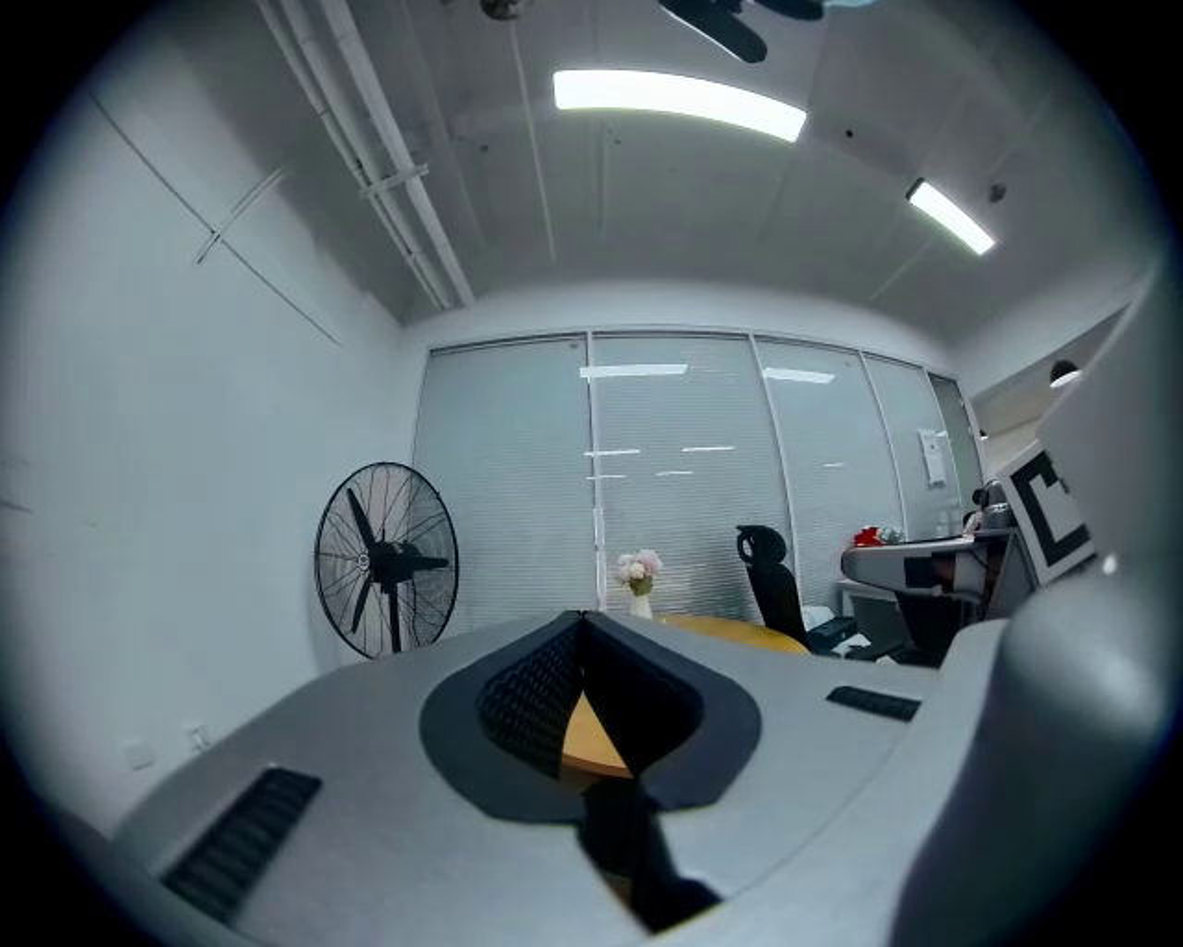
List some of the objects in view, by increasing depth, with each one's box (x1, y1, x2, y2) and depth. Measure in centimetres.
pink flower bouquet: [616, 549, 662, 596], 76.1 cm
white flower vase: [630, 594, 652, 620], 80.5 cm
black pedestal fan: [314, 462, 458, 658], 94.5 cm
black office chair: [738, 525, 810, 649], 102.3 cm

